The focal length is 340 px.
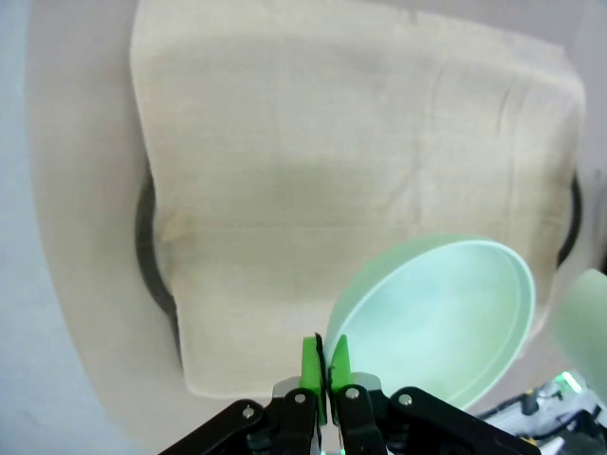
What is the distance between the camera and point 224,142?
9.00 inches

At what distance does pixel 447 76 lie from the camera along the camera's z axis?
0.778ft

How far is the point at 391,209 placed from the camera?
0.273 m

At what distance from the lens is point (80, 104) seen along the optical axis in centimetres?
20.7

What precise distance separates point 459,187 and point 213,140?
0.672ft

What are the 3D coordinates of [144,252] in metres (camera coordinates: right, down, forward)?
(-0.108, 0.014, 0.218)

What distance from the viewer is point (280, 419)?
9.4 centimetres

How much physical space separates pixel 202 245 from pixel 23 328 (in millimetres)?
223

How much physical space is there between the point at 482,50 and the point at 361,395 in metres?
0.281

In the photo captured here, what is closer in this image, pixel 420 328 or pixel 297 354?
pixel 420 328

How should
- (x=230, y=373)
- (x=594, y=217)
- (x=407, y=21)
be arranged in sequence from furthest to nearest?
(x=594, y=217), (x=230, y=373), (x=407, y=21)

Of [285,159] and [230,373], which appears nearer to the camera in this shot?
[285,159]

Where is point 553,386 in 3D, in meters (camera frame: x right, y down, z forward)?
(0.665, 0.408, 0.676)

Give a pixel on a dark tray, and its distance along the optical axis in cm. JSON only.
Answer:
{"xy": [145, 246], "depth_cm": 21.8}

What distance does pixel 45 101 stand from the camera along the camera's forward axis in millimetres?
199

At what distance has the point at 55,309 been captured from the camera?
0.255 m

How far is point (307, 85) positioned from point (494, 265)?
0.167 meters

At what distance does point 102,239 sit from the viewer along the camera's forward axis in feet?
0.801
